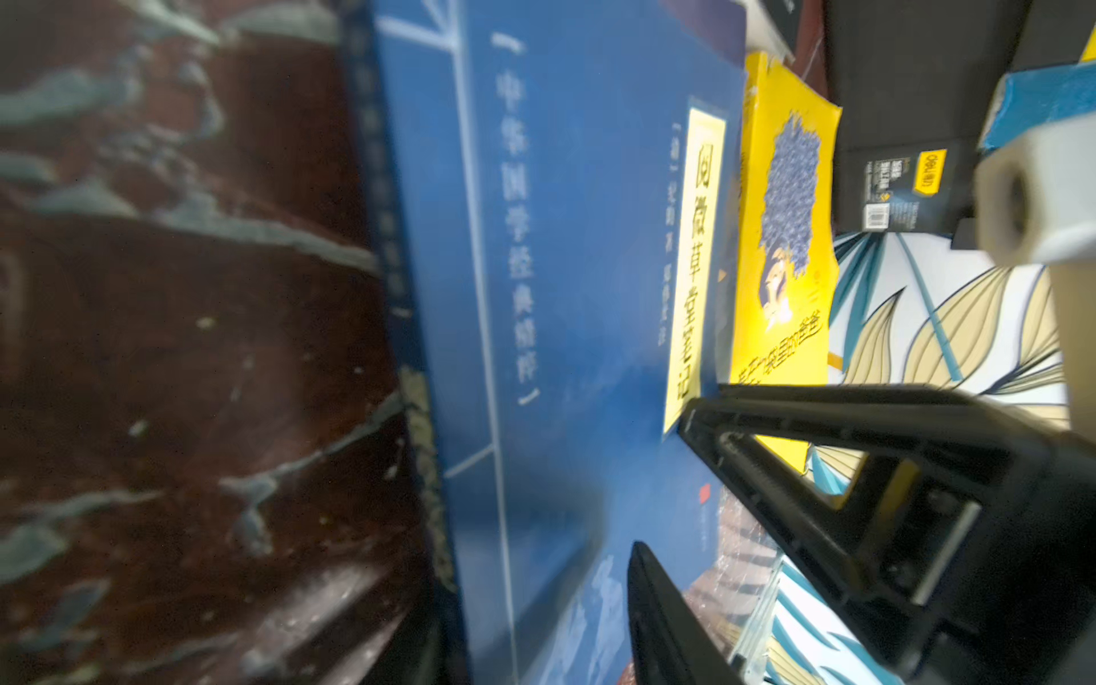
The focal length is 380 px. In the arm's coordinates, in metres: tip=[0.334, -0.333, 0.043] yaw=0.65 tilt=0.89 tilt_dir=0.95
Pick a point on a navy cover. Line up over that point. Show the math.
Navy cover: pixel (564, 237)
Spot straight below the gripper: (547, 558)
Offset right in the picture ≈ -0.003 m
Offset up in the picture ≈ 0.072 m
Picture right, in the arm's axes = (cos(yaw), sin(yaw)) = (cos(0.65), sin(0.65)) = (0.796, 0.605)
Picture up, in the arm's axes = (-sin(yaw), cos(yaw)) = (-0.605, 0.796)
Move = offset right * picture right + offset up * picture up = -0.003 * (0.796, 0.605) + 0.072 * (-0.605, 0.796) = (-0.046, 0.055) m
New position = tip + move = (0.334, -0.333) + (-0.046, 0.055) = (0.288, -0.278) m
Length of the move = sqrt((-0.046)^2 + 0.055^2) = 0.072 m
Lined up before moving (within 0.02 m)? 0.072 >= 0.02, so no
